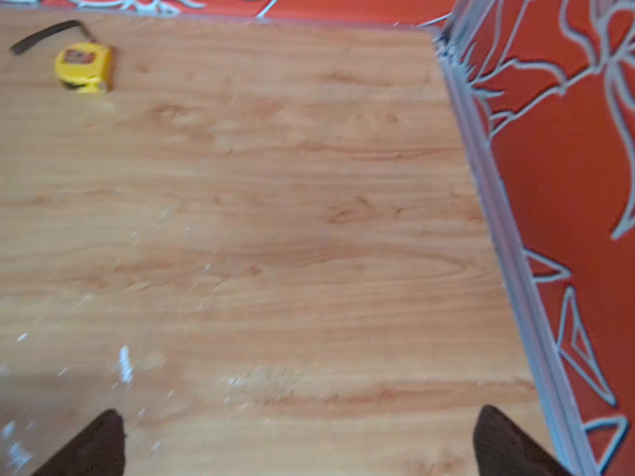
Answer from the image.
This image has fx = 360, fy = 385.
[INFO] up-down alignment to the yellow tape measure located at (84, 67), tool frame (centimeters; positive means down): -5
[INFO] the yellow tape measure located at (84, 67) side relative to gripper (left/right): left
